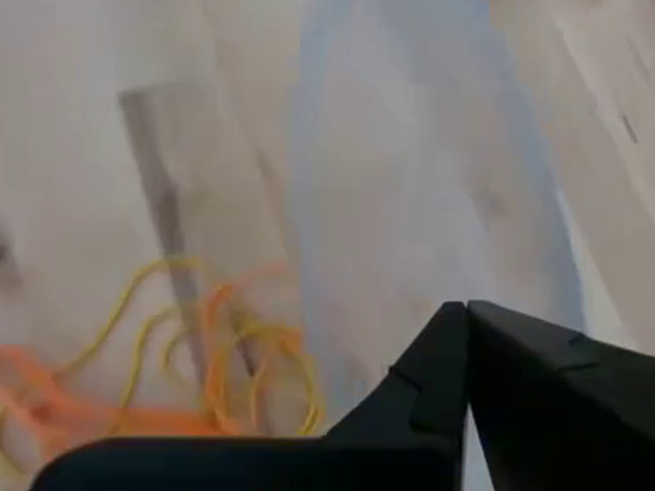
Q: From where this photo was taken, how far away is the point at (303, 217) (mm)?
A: ~227 mm
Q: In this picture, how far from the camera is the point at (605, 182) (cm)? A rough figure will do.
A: ~25 cm
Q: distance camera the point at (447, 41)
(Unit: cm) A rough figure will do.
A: ~26 cm
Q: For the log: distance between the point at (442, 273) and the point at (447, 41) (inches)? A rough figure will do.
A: ~5 in
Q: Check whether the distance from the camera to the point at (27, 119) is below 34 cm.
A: yes
